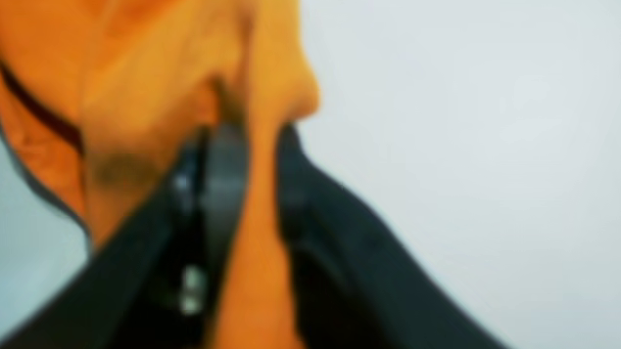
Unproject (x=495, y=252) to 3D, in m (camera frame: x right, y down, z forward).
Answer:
(0.063, 0.027, 0.194)

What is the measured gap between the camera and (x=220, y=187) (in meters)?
0.094

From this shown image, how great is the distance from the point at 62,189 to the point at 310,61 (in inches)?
4.86

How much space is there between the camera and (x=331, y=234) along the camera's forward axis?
0.082 m

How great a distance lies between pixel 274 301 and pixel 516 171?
0.136 meters

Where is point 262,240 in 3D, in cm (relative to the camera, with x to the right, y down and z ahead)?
(-0.9, 1.2, 9.5)

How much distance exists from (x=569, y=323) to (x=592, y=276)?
0.017 metres

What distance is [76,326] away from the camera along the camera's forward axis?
6.3 centimetres

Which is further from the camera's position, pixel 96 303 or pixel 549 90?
pixel 549 90

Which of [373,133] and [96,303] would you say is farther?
[373,133]

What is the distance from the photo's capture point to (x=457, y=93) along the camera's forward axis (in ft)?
0.708

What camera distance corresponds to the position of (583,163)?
0.197 m

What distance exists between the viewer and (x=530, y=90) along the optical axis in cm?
21.0

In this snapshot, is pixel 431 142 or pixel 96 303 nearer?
pixel 96 303

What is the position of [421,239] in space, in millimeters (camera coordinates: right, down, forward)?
(40, 24, 201)

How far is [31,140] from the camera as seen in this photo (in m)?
0.229

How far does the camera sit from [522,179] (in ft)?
0.656

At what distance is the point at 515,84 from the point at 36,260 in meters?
0.218

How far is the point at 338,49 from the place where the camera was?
0.235m

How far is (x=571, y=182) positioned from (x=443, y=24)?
0.079 m

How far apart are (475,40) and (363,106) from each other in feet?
0.162
